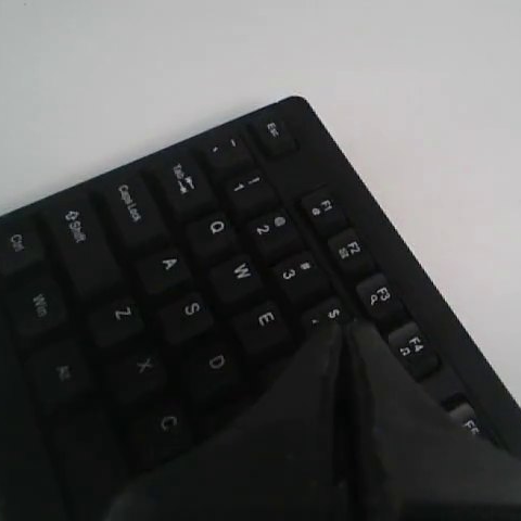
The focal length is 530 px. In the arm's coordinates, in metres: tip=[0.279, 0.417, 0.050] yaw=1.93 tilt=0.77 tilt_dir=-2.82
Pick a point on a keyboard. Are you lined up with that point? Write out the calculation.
Keyboard: pixel (159, 288)
Spot straight below the gripper: (328, 417)
Gap right in the image: about -0.057 m
Gap up in the image: about 0.036 m
Image right, in the arm's axes = (cos(yaw), sin(yaw)) = (cos(1.93), sin(1.93)) = (-0.352, 0.936)
Image up, in the arm's axes = (-sin(yaw), cos(yaw)) = (-0.936, -0.352)
Move = gap right * image right + gap up * image up = -0.057 * (-0.352, 0.936) + 0.036 * (-0.936, -0.352) = (-0.014, -0.066) m
Target = tip + move = (0.279, 0.417) + (-0.014, -0.066) = (0.265, 0.351) m
Length of the move = sqrt((-0.014)^2 + (-0.066)^2) = 0.067 m
Lined up (within 0.02 m)? 0.067 >= 0.02, so no
